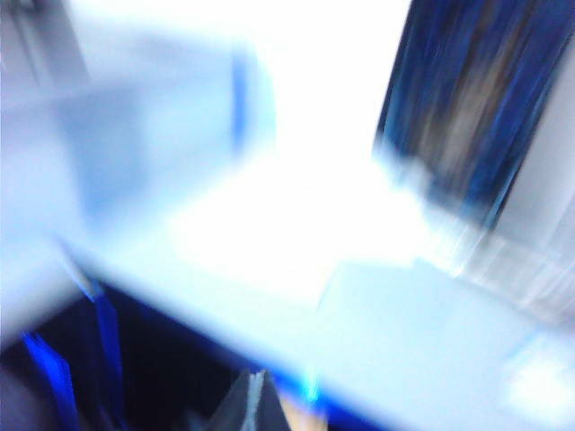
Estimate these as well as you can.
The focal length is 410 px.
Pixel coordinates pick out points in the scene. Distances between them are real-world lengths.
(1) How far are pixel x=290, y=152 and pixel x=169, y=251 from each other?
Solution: It comes to 523 millimeters.
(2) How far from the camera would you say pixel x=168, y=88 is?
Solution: It's 610 millimeters away.
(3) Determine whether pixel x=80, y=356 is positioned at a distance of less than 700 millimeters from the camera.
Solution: Yep
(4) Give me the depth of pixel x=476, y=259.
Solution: About 449 millimeters.
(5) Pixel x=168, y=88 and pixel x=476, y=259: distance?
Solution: Estimated: 480 millimeters.
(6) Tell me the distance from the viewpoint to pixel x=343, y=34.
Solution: Looks like 734 millimeters.
